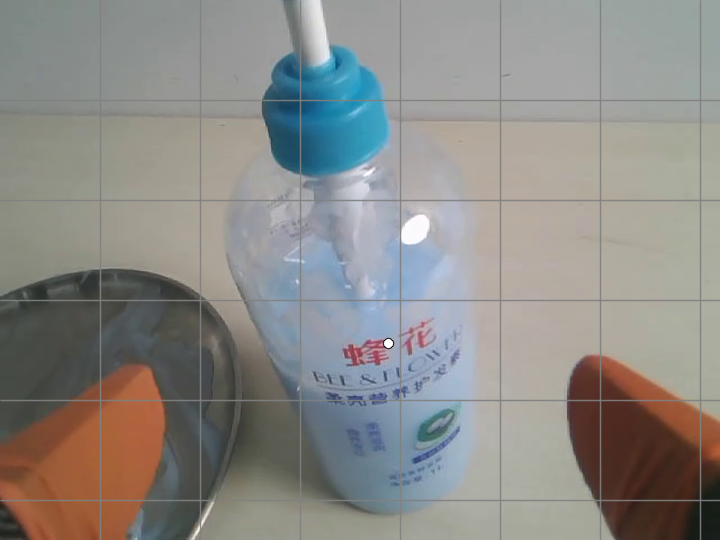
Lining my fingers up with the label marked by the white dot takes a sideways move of 0.9 centimeters to the right.
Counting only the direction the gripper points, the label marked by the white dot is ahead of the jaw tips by 5.2 centimeters.
